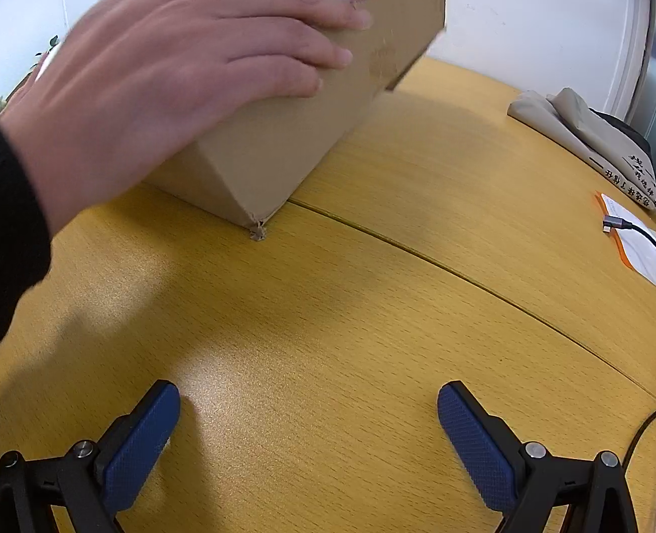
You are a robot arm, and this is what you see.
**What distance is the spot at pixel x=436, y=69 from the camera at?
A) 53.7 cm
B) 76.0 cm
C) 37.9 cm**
A

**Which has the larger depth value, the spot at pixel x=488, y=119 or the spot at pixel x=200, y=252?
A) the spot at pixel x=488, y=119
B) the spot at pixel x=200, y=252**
A

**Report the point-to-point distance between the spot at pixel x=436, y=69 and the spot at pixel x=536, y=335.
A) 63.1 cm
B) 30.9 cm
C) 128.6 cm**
A

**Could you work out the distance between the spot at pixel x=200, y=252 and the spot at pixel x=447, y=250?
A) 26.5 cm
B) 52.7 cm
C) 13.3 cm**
C

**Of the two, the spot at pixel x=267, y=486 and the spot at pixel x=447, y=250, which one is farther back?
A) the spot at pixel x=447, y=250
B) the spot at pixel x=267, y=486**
A

